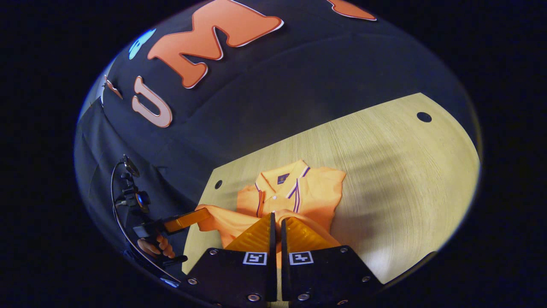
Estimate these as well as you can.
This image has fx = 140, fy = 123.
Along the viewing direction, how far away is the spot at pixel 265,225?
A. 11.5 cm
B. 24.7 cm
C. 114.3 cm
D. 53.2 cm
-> A. 11.5 cm
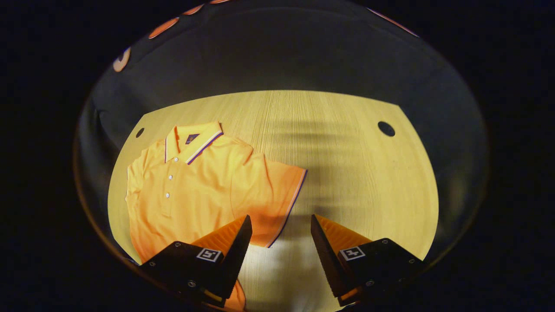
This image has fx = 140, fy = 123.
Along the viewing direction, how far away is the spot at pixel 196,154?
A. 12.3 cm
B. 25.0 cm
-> B. 25.0 cm
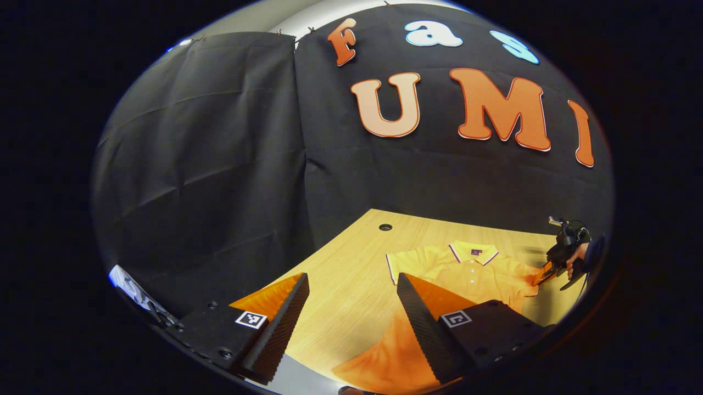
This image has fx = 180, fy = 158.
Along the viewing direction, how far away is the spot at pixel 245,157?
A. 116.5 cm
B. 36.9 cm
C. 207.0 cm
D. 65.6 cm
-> D. 65.6 cm
